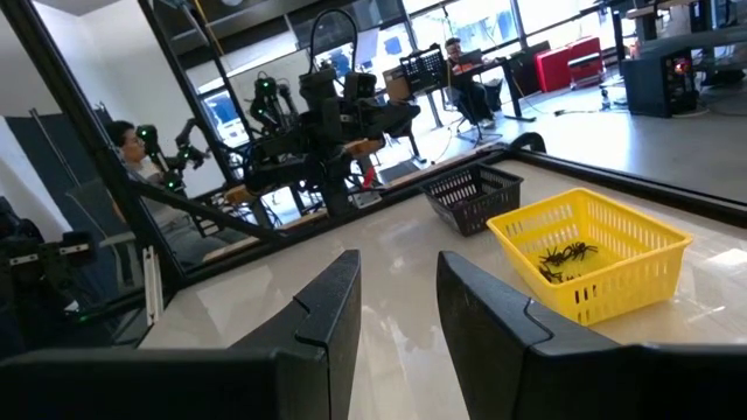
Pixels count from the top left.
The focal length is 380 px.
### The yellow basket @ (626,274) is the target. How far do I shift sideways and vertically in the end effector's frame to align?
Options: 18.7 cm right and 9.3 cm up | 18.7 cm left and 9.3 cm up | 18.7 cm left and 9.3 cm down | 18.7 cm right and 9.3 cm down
18.7 cm right and 9.3 cm down

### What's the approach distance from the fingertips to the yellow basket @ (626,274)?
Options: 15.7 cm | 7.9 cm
15.7 cm

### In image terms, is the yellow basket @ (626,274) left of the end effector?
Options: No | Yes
No

